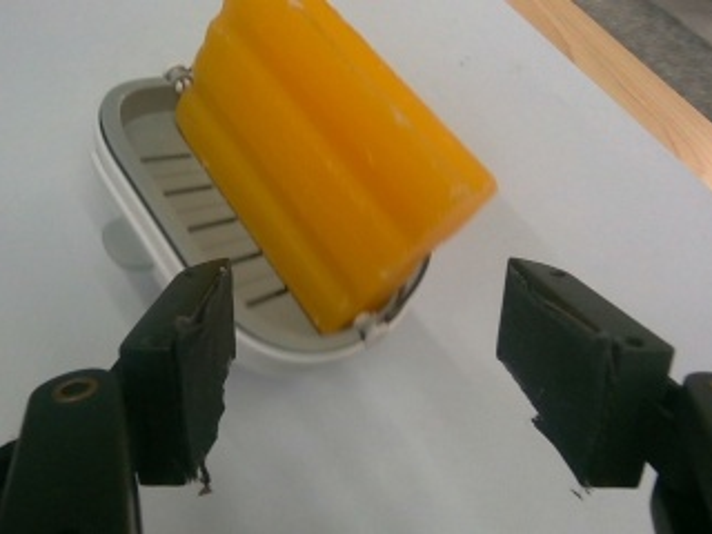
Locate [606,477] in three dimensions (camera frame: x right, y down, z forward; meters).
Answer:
(0.038, 0.032, 0.075)

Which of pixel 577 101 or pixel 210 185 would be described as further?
pixel 577 101

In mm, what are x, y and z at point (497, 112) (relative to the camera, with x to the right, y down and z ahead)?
(73, -80, 254)

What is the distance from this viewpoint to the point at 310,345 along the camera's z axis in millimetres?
150

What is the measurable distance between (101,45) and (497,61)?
21.0cm

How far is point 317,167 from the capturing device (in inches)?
5.99

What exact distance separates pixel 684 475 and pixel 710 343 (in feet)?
0.617

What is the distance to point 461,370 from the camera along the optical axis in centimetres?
19.9

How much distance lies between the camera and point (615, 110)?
0.868 ft

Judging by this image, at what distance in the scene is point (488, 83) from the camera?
26.1cm

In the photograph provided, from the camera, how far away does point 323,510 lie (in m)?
0.173

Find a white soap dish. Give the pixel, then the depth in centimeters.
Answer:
[127, 167], 16.0 centimeters

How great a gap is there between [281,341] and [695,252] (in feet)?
0.669

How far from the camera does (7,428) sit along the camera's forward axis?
0.170m

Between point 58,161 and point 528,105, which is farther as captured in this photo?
point 528,105

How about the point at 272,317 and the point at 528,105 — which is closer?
the point at 272,317

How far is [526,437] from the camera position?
19.2cm

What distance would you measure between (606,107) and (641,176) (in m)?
0.044
